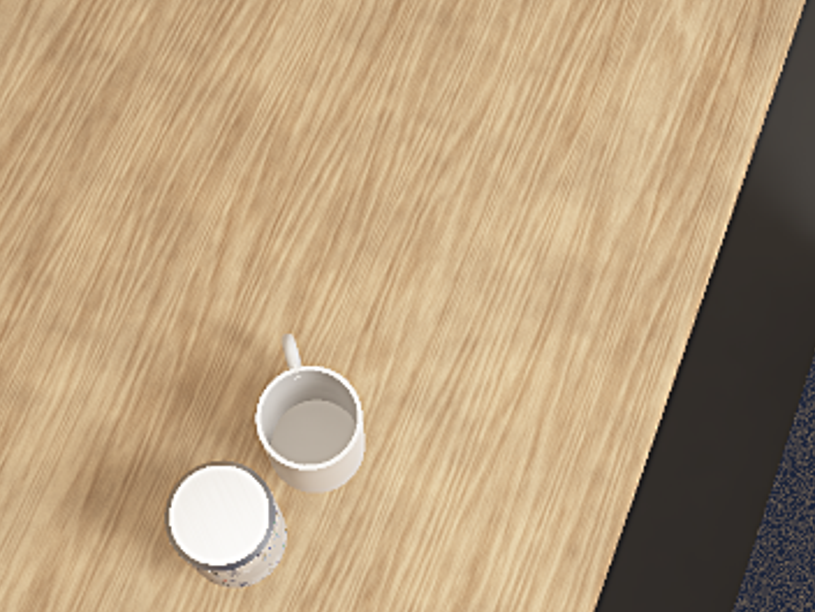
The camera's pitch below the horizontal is 73°.
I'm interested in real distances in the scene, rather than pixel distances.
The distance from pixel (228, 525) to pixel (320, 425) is 15.0 cm.
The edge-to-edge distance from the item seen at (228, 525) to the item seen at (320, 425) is 1.7 cm.
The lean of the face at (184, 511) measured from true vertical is 89°.
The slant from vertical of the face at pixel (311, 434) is 90°.
